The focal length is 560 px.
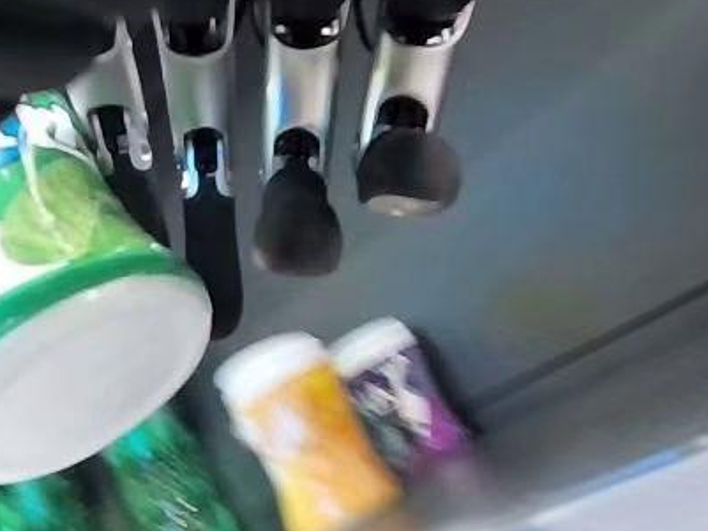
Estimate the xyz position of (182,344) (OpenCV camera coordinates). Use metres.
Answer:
(-0.038, 0.018, 0.118)

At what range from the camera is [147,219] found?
120 millimetres

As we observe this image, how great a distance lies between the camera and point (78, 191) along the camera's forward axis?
102mm

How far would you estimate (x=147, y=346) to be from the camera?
11.1cm

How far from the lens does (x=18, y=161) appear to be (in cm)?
9.9

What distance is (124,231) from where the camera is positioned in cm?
10.3

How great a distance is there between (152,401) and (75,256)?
0.044 metres

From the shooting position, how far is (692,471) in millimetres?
136

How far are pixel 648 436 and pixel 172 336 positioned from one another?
0.130 metres

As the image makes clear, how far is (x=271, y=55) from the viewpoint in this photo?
12.2cm

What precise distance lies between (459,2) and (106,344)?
88 mm

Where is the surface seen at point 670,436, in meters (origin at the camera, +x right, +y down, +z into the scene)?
(0.076, 0.042, 0.156)

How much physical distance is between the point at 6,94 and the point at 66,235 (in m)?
0.043

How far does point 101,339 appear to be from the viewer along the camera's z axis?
0.101 m

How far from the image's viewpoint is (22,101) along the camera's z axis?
6.0 cm

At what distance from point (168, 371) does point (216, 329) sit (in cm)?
2.5

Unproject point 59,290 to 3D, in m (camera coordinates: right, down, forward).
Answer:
(-0.051, 0.004, 0.089)

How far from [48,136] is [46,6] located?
0.202ft
